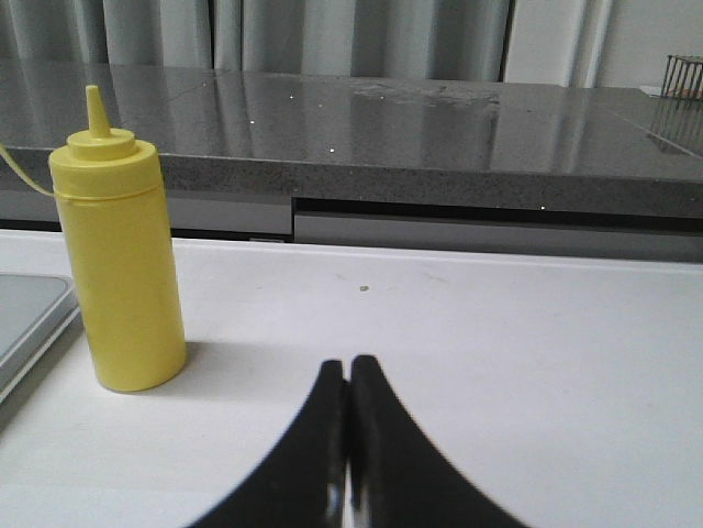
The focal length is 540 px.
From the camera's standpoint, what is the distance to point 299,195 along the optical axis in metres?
0.572

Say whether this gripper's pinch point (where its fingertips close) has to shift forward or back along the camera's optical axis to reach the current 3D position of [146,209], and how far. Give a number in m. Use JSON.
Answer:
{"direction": "forward", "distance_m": 0.209}

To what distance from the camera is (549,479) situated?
321 millimetres

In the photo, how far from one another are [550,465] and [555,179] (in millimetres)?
311

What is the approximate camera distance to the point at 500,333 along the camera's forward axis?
0.456 metres

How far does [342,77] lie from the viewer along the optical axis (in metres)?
1.085

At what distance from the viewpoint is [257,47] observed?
1104mm

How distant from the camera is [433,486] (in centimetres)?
6.9

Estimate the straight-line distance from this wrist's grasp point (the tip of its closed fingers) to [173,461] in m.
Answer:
0.250

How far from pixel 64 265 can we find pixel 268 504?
555 millimetres

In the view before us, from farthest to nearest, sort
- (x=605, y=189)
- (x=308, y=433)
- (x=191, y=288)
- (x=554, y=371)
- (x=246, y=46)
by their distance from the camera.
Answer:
1. (x=246, y=46)
2. (x=605, y=189)
3. (x=191, y=288)
4. (x=554, y=371)
5. (x=308, y=433)

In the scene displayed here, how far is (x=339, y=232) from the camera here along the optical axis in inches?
23.95

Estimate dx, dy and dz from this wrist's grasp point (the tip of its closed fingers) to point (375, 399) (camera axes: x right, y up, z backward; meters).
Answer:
(0.002, 0.006, 0.024)

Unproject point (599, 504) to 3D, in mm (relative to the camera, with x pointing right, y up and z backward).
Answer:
(141, -141, -305)

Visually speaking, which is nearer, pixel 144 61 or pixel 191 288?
pixel 191 288

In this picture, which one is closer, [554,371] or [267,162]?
[554,371]

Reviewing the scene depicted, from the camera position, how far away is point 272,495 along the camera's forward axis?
67mm

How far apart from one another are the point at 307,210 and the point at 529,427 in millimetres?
338

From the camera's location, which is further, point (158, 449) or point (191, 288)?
point (191, 288)

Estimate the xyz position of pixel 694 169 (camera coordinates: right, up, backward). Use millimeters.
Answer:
(371, 86, -583)

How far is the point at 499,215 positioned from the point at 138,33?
2.913ft

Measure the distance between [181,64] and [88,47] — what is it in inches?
7.49

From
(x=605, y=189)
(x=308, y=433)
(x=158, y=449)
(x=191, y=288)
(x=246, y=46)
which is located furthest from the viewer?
(x=246, y=46)

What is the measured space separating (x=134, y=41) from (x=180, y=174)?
703 mm

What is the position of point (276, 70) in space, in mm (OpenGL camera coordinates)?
(-151, 379, -1147)

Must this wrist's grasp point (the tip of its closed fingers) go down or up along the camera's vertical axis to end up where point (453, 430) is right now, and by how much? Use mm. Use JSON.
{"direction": "down", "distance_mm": 85}

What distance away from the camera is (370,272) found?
55.0 cm
